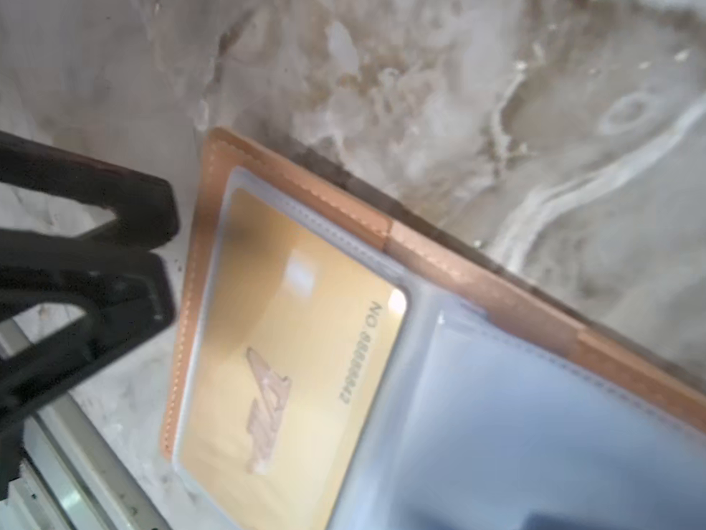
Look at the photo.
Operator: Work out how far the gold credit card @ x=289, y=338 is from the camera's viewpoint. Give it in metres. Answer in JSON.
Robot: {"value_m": 0.122}
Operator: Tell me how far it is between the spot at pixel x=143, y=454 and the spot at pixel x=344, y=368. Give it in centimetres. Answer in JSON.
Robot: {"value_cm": 12.0}
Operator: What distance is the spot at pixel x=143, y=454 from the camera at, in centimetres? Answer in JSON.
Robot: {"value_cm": 19.3}
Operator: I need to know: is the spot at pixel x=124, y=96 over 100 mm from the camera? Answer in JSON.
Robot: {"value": true}
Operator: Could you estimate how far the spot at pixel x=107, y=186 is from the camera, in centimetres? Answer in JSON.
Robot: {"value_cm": 13.1}
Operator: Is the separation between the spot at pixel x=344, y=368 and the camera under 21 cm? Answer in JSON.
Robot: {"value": true}
